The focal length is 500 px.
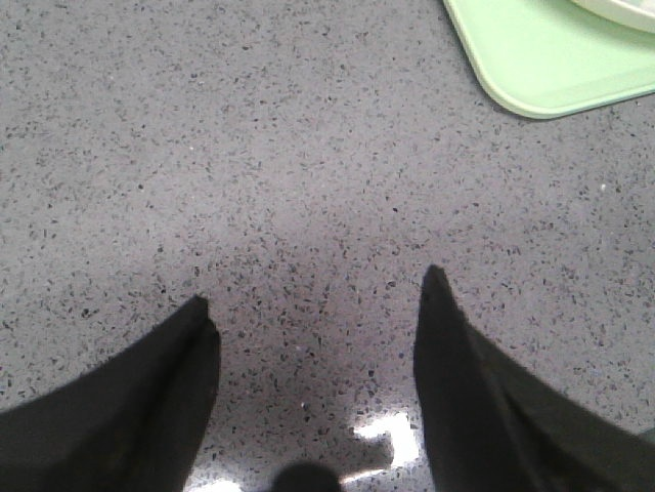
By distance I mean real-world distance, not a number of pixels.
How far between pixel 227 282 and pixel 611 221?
0.630 feet

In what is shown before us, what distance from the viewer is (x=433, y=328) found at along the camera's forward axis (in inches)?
4.43

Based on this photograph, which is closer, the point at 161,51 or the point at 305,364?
the point at 305,364

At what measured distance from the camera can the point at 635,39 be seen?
28.9 cm

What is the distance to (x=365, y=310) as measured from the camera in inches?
9.08

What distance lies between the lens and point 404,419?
216mm

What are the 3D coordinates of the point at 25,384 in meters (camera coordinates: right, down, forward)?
(-0.125, 0.067, 0.209)

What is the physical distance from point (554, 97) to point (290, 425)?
0.703 ft

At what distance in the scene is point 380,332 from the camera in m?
0.228

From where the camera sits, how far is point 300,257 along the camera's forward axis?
23.6cm

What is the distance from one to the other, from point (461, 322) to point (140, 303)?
0.165m

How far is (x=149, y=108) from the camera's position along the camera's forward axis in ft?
0.835

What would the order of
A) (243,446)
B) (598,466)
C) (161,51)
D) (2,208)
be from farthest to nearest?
1. (161,51)
2. (2,208)
3. (243,446)
4. (598,466)

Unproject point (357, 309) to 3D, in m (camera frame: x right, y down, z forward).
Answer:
(0.013, 0.039, 0.230)

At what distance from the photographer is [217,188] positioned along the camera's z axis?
0.244 meters

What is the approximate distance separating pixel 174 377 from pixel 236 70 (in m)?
0.208

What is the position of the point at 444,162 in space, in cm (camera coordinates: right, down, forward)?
(6.0, -3.1, 25.8)

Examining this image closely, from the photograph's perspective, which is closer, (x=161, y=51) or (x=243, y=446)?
(x=243, y=446)

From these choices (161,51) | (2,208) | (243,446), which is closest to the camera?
(243,446)

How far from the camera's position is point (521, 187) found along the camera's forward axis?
0.842ft

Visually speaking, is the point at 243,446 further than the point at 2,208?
No

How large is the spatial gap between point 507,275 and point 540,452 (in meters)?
0.179

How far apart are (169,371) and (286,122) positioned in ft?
0.618
